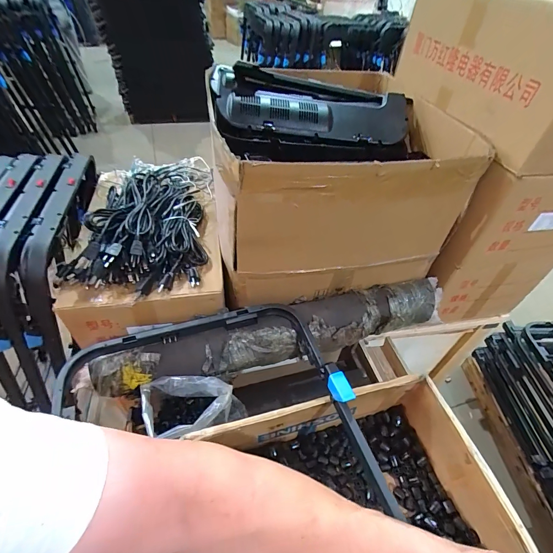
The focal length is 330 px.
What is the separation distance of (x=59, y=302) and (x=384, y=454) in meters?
0.761

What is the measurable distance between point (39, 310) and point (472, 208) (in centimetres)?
98.6

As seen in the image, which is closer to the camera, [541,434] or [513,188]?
[513,188]

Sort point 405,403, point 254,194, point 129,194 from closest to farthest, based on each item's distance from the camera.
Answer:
point 254,194 → point 405,403 → point 129,194

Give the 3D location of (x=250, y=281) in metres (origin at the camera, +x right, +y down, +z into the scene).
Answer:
(-0.060, 0.011, 0.748)

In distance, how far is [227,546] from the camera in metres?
0.279

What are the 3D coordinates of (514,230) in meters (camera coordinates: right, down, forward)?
(0.546, -0.105, 0.746)

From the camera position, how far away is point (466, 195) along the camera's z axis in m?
0.704

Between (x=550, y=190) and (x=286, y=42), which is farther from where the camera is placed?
(x=286, y=42)

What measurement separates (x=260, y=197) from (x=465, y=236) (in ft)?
1.693

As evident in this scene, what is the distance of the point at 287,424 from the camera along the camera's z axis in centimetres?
66.2

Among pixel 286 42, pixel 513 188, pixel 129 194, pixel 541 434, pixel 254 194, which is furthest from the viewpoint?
pixel 286 42

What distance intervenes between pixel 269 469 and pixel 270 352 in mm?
418

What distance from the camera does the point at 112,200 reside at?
2.927 feet

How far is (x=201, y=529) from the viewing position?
270 millimetres

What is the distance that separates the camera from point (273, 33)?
6.466ft

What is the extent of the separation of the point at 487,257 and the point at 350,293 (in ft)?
1.147

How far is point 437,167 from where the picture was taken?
0.610 meters

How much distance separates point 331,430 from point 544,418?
102.8 cm

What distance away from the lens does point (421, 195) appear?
0.651 meters

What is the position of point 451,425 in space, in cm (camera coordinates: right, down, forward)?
(34.8, 29.5, 64.6)

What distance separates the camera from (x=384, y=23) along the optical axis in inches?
89.97

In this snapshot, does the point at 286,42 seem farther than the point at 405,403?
Yes
